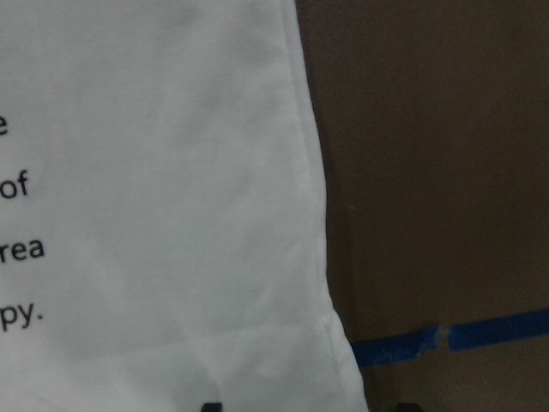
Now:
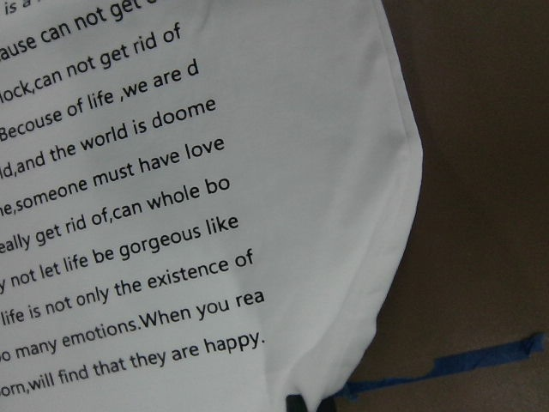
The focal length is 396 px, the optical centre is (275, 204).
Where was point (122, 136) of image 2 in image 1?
out of view
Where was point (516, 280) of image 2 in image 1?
[413, 248]
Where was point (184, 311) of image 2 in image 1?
out of view
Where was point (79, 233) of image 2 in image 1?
out of view
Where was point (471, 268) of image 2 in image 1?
[354, 226]
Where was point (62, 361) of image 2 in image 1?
out of view
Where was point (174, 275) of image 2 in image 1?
out of view
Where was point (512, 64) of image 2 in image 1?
out of view
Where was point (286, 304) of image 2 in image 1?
[78, 262]
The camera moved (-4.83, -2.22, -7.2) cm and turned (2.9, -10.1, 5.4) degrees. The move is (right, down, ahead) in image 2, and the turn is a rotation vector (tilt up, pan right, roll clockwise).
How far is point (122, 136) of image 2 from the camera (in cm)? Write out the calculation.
Same point in image 1: out of view, so can't triangulate
Depth by eye ≈ 23.4 cm
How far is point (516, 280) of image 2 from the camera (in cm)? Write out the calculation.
Same point in image 1: (413, 248)
Lens distortion: small
Without the rotation = (413, 248) rotated by (-2.9, 10.1, -5.4) degrees = (503, 255)
Disparity in y = 255 - 280 = -25 px
Pixels from centre = 255 - 204 = 51 px
Depth = (focal length * move down - pixels from centre * move ahead) / disparity = (396 * (-2.22) - 51 * (-7.2)) / (-25) = (-879.12 - (-367.2)) / (-25) = -511.92 / (-25) = 20.5 cm
